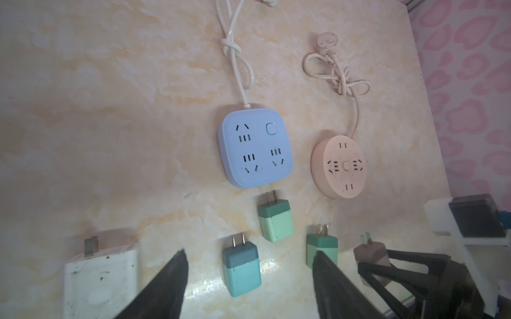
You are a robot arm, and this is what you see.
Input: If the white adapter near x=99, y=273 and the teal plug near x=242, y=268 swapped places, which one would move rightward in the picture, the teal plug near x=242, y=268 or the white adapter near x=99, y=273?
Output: the white adapter
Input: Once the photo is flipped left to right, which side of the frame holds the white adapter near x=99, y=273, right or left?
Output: right
